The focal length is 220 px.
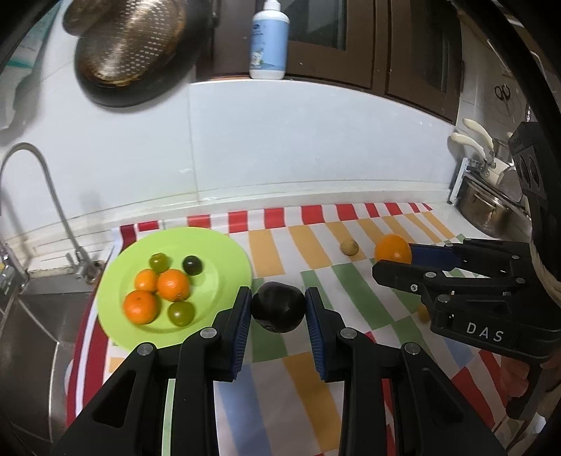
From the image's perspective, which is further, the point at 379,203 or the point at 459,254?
the point at 379,203

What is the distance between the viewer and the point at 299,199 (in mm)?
393

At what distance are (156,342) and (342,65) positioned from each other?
0.543m

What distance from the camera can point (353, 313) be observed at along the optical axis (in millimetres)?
239

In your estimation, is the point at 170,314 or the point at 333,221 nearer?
the point at 170,314

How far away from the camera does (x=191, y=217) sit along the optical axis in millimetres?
347

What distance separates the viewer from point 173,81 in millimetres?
214

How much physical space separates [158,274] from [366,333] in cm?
27.7

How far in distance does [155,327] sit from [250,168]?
279 mm

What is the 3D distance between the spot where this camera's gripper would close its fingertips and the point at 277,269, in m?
0.164

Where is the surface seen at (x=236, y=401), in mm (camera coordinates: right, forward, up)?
(-38, 154, -149)

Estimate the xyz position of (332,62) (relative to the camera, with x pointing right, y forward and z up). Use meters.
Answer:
(0.108, 0.311, 0.348)

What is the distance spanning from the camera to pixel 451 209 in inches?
19.22

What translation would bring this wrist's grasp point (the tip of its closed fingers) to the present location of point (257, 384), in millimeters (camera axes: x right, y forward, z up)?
(-19, 38, -103)

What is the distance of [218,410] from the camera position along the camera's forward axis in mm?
143

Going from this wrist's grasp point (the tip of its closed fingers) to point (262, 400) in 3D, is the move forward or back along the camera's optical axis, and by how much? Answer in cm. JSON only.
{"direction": "forward", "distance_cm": 2.6}

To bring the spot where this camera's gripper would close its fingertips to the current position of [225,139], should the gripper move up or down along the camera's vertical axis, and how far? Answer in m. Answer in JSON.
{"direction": "up", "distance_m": 0.190}

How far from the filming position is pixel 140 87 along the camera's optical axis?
0.630 feet

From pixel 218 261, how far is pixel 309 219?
0.188 metres

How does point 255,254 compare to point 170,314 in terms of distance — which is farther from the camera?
point 255,254

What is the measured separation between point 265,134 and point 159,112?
0.573ft

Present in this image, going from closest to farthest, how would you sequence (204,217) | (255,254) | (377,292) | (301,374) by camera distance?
(301,374), (377,292), (255,254), (204,217)

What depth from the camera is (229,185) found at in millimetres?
357

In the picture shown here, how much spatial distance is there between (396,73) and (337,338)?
55.9cm

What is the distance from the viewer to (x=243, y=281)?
9.90 inches

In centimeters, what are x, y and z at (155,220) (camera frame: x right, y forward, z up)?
(-21.3, 33.1, 3.1)

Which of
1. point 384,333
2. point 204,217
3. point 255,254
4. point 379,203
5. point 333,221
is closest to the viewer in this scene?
point 384,333
